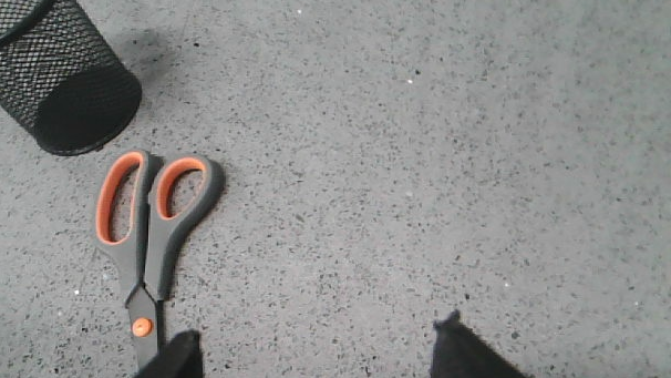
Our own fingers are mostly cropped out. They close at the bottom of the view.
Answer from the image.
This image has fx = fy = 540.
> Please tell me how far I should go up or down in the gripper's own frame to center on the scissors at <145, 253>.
down by 56 millimetres
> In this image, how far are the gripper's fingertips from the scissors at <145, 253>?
217 millimetres
